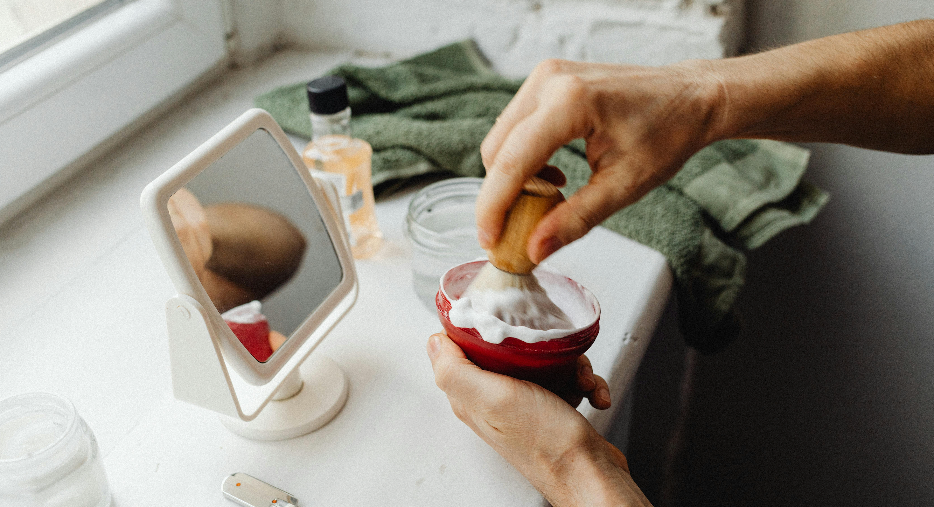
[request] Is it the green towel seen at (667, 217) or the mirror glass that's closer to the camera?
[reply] That's the mirror glass.
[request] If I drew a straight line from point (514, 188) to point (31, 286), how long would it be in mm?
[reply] They're about 453 millimetres apart.
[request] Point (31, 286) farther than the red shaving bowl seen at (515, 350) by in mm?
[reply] 173 millimetres, approximately.
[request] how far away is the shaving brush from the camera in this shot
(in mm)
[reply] Looks like 539 millimetres.
